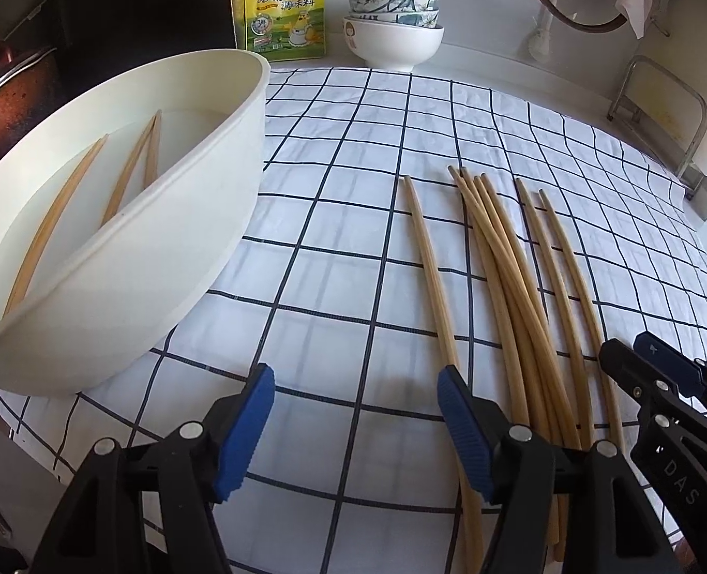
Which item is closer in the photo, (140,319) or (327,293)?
(140,319)

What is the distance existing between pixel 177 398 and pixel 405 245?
140mm

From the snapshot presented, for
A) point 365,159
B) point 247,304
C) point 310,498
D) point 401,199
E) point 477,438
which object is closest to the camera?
point 477,438

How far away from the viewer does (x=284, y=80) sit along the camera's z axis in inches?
12.18

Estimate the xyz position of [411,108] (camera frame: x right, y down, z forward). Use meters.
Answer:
(0.058, -0.180, 0.278)

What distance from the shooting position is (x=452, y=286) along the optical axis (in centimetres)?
15.9

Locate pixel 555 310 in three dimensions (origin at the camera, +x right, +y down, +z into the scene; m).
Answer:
(0.114, 0.013, 0.153)

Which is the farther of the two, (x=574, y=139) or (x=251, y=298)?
(x=574, y=139)

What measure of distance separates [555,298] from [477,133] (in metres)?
0.187

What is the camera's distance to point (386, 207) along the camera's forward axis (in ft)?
0.625

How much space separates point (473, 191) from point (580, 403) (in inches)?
5.89

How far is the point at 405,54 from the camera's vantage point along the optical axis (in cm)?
31.6

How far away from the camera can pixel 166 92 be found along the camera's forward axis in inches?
8.44

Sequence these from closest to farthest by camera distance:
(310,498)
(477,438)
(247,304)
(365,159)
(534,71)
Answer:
(477,438) < (310,498) < (247,304) < (365,159) < (534,71)

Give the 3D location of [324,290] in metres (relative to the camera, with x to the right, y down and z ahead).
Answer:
(-0.014, 0.002, 0.155)

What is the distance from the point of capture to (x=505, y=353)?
136mm

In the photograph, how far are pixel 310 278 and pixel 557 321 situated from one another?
137 millimetres

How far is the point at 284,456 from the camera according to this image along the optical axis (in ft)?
0.357

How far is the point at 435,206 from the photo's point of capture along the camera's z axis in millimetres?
194

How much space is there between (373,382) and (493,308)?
7.3 centimetres

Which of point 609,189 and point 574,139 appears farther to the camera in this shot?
point 574,139

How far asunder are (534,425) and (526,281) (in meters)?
0.078

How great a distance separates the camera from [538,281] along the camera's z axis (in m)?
0.164
